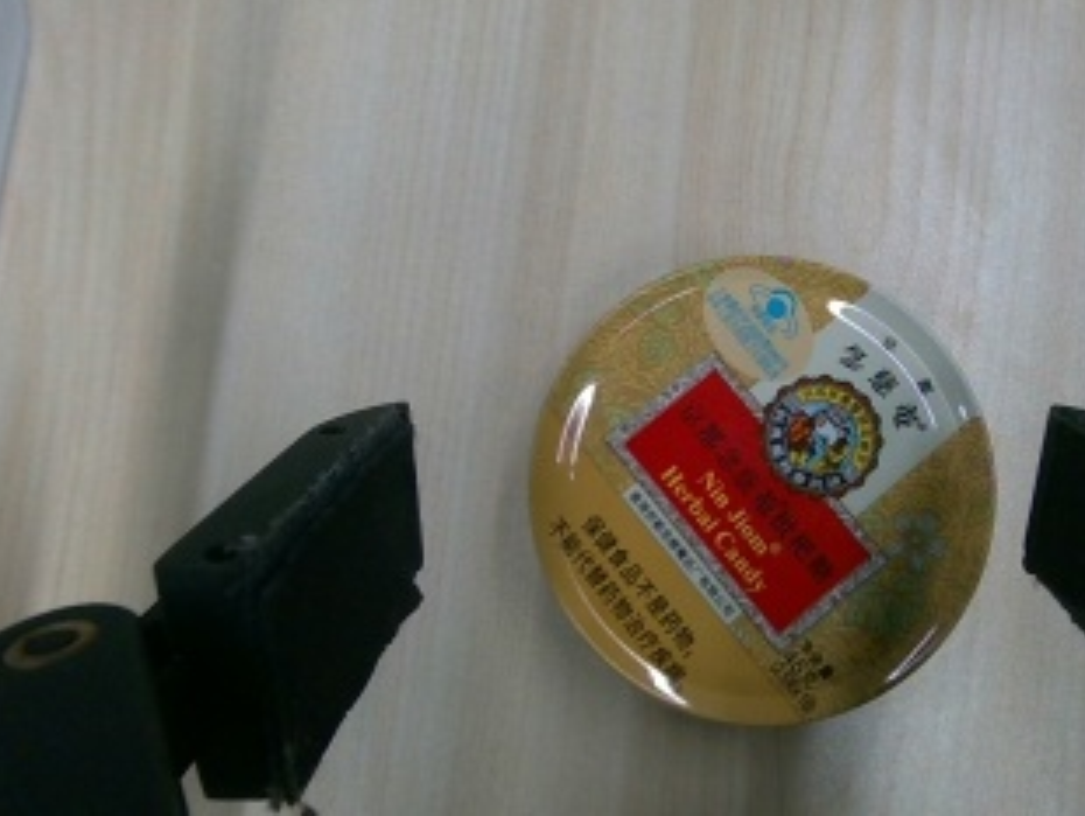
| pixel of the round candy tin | (764, 492) |
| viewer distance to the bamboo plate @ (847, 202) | can't see any bamboo plate |
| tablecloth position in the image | not found |
